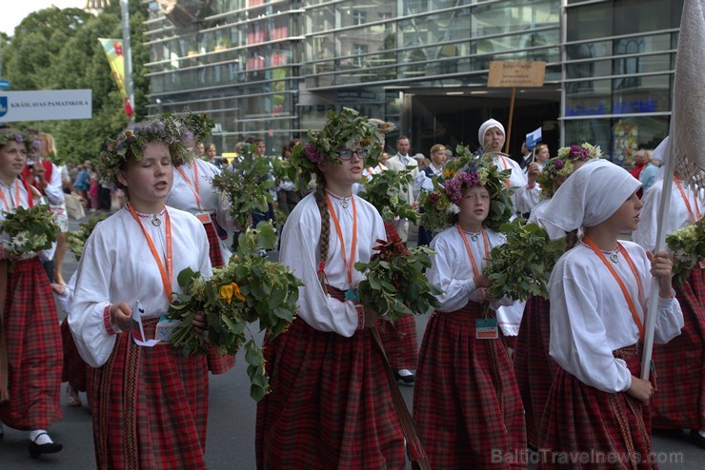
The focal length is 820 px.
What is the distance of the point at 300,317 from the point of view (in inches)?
182

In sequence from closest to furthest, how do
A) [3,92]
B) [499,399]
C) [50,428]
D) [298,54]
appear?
1. [499,399]
2. [50,428]
3. [3,92]
4. [298,54]

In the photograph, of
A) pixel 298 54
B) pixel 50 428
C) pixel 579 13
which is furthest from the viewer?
pixel 298 54

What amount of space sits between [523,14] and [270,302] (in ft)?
66.0

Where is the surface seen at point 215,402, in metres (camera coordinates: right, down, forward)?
(-1.21, 1.49, 7.21)

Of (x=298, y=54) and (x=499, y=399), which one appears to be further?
(x=298, y=54)

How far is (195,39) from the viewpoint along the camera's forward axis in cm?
3791

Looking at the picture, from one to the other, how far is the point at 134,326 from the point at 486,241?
99.0 inches

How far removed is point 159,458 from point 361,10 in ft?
81.8

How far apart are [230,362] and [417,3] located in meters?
22.2

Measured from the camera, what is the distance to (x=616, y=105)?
20.2 metres

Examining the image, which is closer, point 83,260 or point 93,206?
point 83,260

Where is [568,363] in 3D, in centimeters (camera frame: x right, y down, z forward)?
(100, 60, 379)

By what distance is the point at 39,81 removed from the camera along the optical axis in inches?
2343

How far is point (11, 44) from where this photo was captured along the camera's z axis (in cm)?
6538

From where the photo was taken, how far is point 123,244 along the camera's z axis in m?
4.04

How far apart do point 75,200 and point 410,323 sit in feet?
21.9

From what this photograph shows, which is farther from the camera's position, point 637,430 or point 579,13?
point 579,13

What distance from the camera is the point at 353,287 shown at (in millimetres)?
4664

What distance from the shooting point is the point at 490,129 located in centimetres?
854

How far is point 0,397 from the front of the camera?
5.99 m

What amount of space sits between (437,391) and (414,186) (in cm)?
994

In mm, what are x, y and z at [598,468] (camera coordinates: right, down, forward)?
(1126, 1069, 3729)
